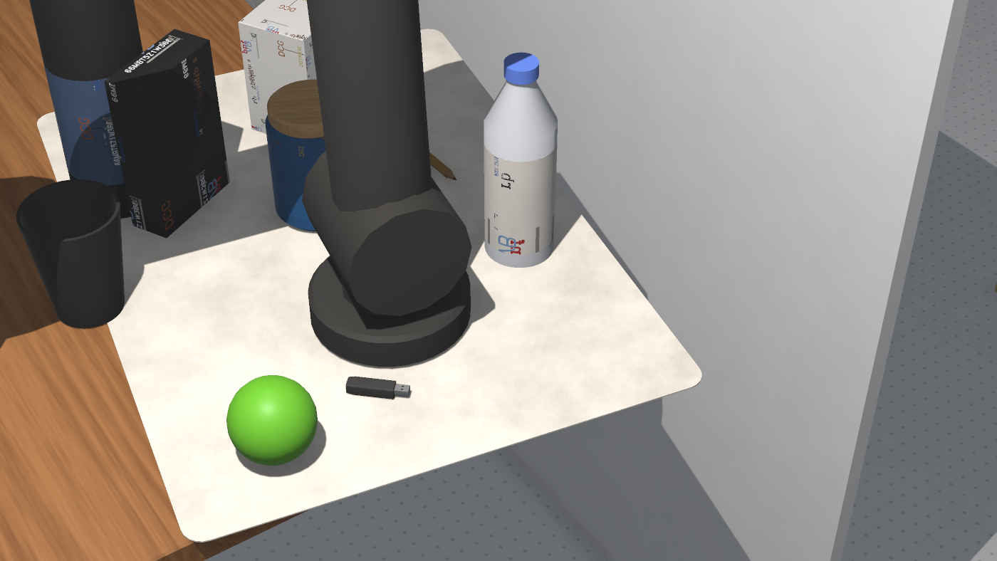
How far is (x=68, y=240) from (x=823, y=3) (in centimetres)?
72.9

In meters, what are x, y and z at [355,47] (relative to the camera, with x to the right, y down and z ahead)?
(-0.105, -0.171, 1.118)

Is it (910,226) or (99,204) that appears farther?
(910,226)

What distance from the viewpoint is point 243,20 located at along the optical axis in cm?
148.2

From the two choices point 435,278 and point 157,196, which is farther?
point 157,196

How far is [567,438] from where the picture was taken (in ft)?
7.501

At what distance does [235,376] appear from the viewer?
128.7 centimetres

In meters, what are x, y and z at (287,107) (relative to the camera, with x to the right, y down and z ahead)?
(-0.190, -0.156, 1.377)

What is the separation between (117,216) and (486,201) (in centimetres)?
32.2

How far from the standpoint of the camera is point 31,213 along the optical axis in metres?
1.303

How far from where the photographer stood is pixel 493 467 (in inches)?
97.40

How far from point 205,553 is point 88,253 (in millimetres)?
279

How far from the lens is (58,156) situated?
1.527 metres

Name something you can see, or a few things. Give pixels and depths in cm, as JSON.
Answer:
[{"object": "plug", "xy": [376, 387], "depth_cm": 126.2}, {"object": "ball", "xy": [272, 420], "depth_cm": 116.4}]

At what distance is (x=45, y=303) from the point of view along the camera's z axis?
1360 mm

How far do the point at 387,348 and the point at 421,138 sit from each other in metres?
0.187

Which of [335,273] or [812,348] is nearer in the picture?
[335,273]

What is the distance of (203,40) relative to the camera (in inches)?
54.57
